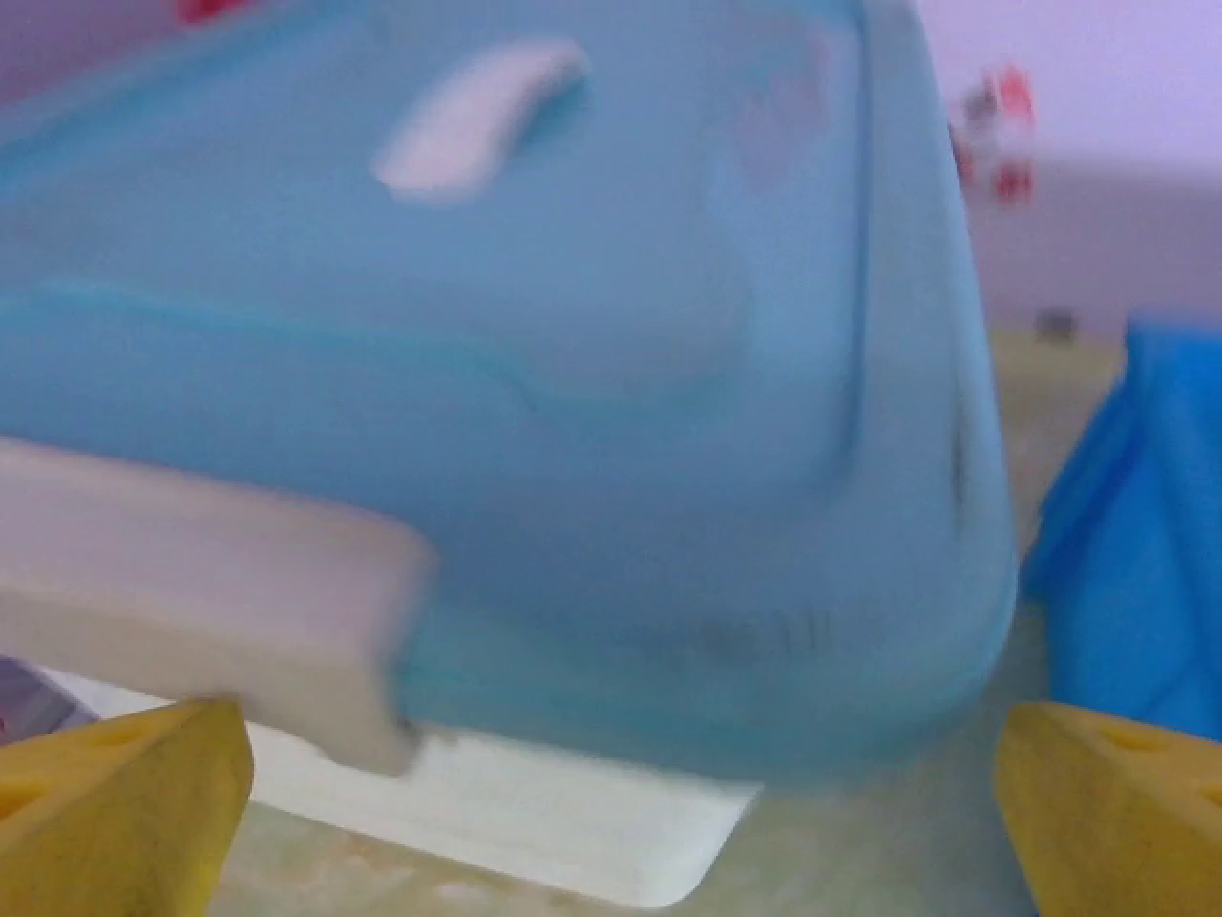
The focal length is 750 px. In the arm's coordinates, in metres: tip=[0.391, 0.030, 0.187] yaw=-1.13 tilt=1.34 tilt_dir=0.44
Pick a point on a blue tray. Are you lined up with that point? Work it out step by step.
Blue tray: at (669, 383)
Spot straight below the gripper: (619, 692)
Error right in the picture: about 0.006 m
Error up in the picture: about 0.044 m
Picture right, in the arm's axes = (cos(yaw), sin(yaw)) = (cos(-1.13), sin(-1.13)) = (0.427, -0.904)
Picture up, in the arm's axes = (-sin(yaw), cos(yaw)) = (0.904, 0.427)
Move = error right * picture right + error up * picture up = 0.006 * (0.427, -0.904) + 0.044 * (0.904, 0.427) = (0.042, 0.013) m
Goal = tip + move = (0.391, 0.030) + (0.042, 0.013) = (0.433, 0.043) m
Distance to move = sqrt(0.042^2 + 0.013^2) = 0.044 m
Lined up (within 0.02 m)? 0.044 >= 0.02, so no
